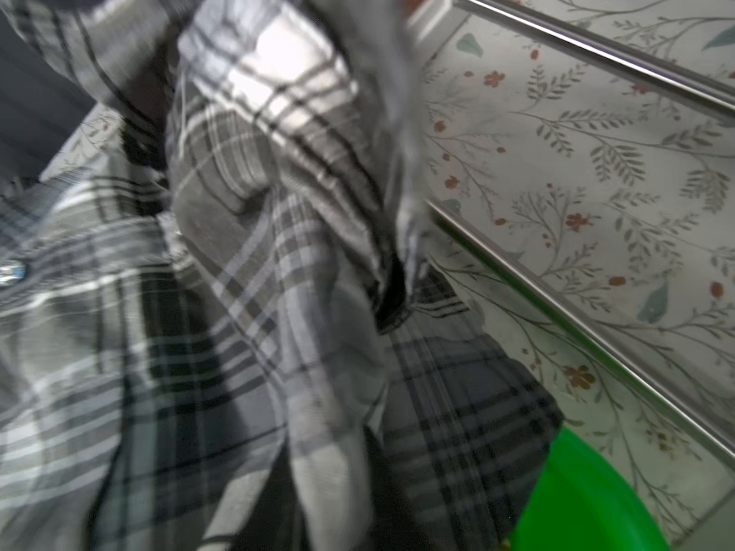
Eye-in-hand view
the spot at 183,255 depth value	13.9 centimetres
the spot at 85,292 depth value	12.4 centimetres
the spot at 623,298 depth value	23.3 centimetres
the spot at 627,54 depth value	25.6 centimetres
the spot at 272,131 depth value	8.1 centimetres
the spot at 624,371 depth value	20.0 centimetres
